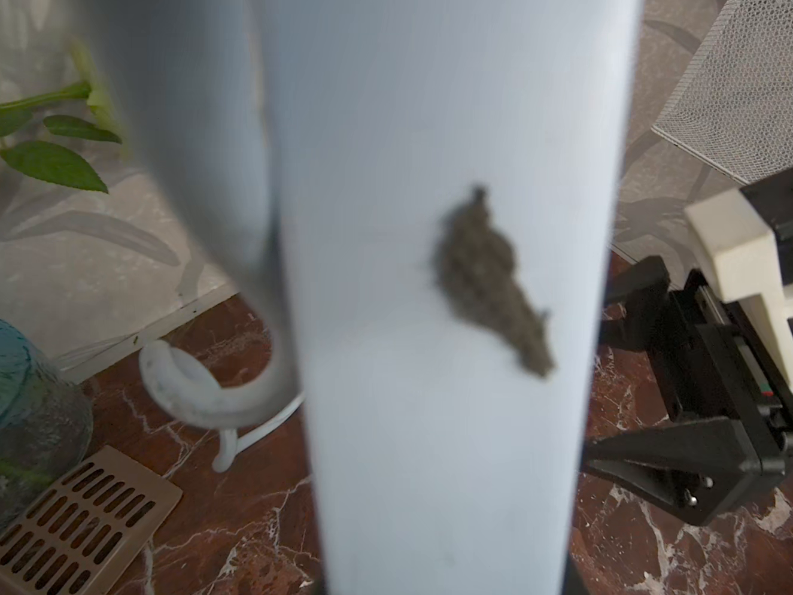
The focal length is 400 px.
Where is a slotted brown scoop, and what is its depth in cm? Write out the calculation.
Location: (56, 559)
Edges: (27, 509), (108, 590)
Size in the image = √((108 - 27)² + (590 - 509)²) = 115 px
Real size ≈ 8.8 cm
Distance from the camera = focal length × real size / size in the image = 400 × 8.8 / 115 = 30.6 cm
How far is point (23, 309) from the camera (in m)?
0.348
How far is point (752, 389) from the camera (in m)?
0.186
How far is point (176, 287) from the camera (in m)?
0.458
